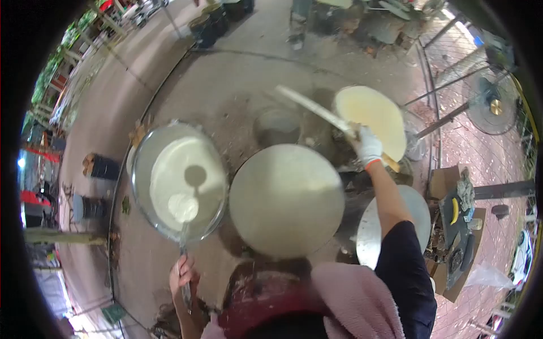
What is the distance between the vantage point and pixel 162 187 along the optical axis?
27.38 inches

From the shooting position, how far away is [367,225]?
56.7 cm

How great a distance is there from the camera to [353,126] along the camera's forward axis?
557mm

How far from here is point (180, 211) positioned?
417 millimetres

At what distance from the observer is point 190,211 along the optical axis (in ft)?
1.400

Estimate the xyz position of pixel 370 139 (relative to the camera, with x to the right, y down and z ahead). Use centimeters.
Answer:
(27.4, -13.0, 49.2)

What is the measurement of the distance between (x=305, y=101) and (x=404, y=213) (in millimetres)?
470

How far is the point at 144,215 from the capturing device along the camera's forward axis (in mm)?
654

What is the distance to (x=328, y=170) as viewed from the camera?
1.915 ft

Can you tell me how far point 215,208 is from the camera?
2.451 feet

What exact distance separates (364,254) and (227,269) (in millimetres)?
1128

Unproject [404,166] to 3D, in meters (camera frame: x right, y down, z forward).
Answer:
(0.794, -0.091, 0.943)

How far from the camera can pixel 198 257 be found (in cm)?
119.2

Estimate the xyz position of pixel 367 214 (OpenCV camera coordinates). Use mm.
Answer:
(307, 123, 575)

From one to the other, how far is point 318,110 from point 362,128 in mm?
167
